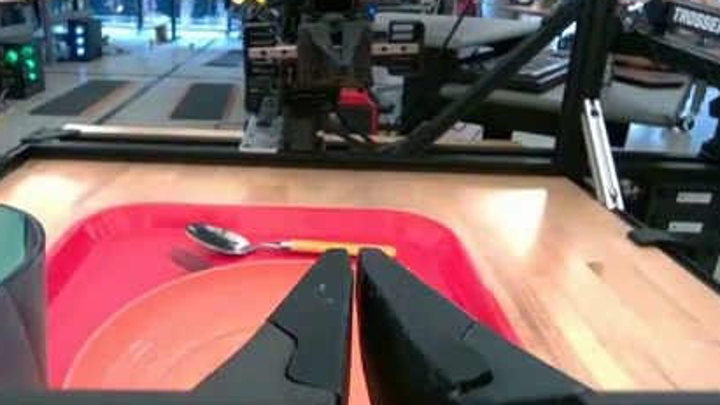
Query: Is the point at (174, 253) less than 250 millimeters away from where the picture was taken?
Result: No.
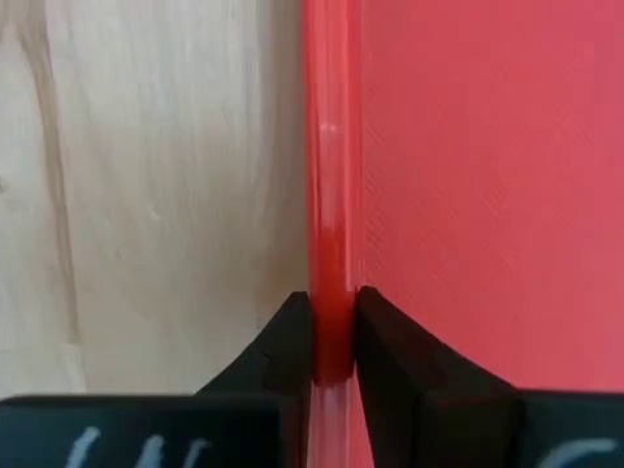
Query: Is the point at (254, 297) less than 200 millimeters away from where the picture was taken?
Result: Yes.
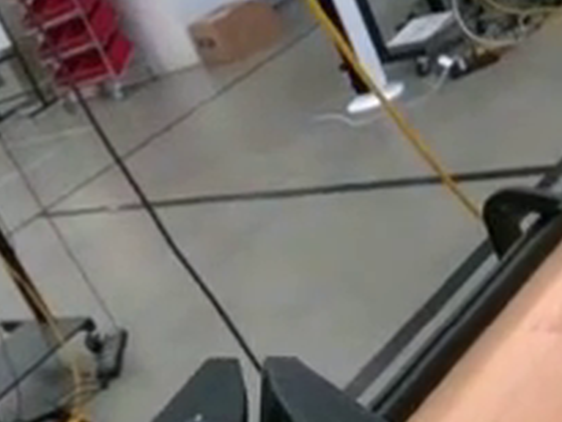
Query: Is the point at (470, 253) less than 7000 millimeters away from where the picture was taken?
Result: Yes.
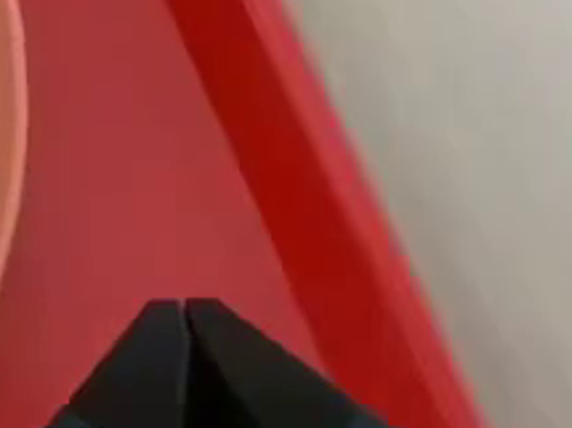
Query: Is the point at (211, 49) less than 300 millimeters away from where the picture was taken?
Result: Yes.
